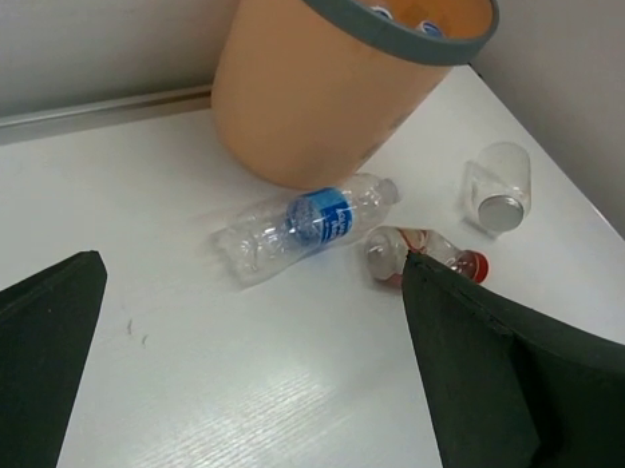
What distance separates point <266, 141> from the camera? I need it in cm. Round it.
around 54 centimeters
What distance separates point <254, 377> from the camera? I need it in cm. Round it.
around 47 centimeters
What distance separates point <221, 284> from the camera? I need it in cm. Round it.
around 51 centimeters
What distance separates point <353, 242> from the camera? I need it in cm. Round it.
around 61 centimeters
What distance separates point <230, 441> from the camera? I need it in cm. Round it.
around 44 centimeters
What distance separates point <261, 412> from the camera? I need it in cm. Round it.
around 46 centimeters
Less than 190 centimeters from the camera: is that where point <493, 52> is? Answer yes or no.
yes
